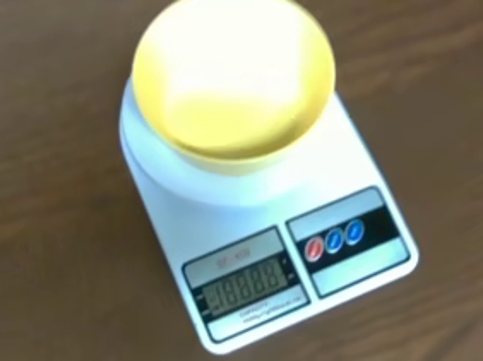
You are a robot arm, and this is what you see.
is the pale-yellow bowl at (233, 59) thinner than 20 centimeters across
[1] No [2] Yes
[2]

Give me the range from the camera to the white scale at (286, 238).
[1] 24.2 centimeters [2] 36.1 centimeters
[2]

